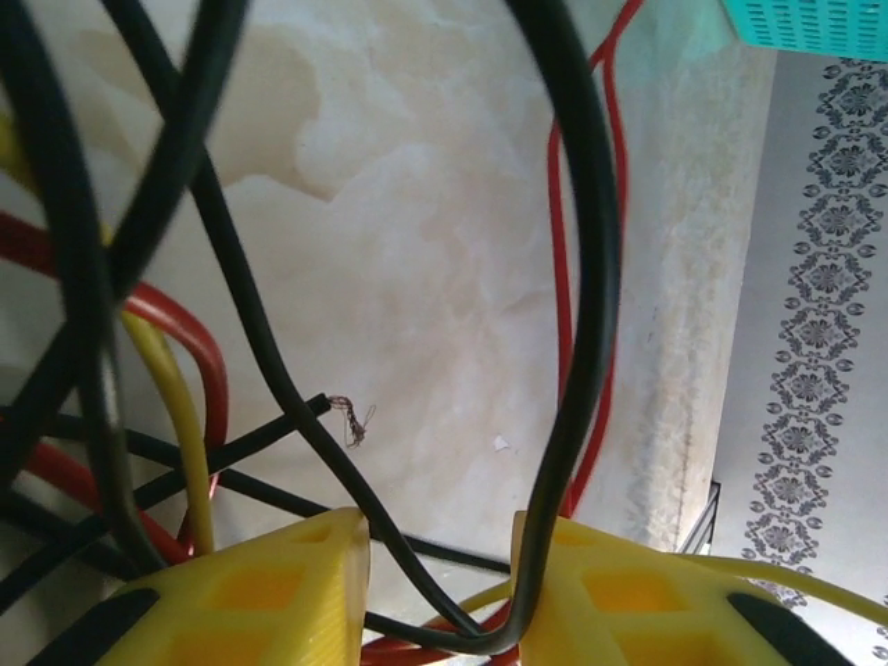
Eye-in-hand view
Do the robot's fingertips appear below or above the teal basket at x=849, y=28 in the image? below
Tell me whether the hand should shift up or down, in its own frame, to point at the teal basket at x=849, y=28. up
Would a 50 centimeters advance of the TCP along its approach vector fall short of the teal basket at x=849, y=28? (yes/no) no
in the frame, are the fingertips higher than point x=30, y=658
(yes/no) yes
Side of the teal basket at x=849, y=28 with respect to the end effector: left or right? right
